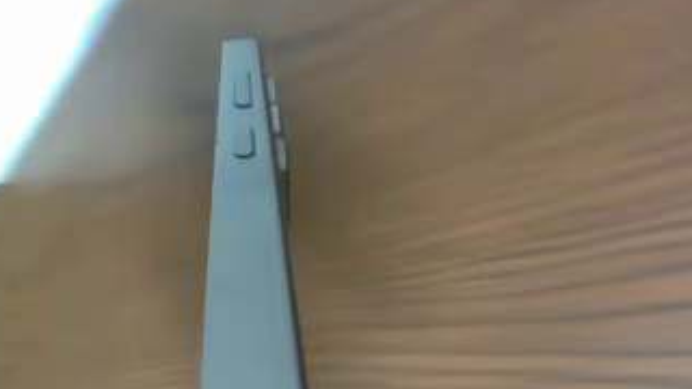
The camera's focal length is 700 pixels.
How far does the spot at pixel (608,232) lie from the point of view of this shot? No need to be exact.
26 cm.
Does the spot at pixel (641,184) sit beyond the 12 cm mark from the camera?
Yes.
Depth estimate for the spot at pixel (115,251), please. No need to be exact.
59 cm.
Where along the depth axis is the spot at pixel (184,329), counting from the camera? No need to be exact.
51 cm.
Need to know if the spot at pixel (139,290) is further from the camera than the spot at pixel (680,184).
Yes.
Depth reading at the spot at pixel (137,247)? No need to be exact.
55 cm.
